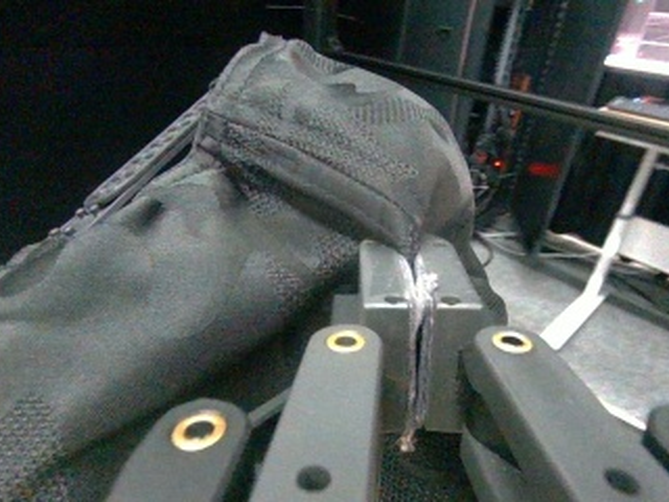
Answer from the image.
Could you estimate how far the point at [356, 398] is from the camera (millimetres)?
That's 61 mm.
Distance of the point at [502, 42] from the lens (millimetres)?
Its depth is about 1870 mm.
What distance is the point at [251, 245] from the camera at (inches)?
Depth: 4.4 in.
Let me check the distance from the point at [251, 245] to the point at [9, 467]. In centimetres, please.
Estimated: 6.2 cm.
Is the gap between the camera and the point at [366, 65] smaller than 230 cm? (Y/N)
Y
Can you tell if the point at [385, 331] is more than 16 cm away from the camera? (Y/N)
N
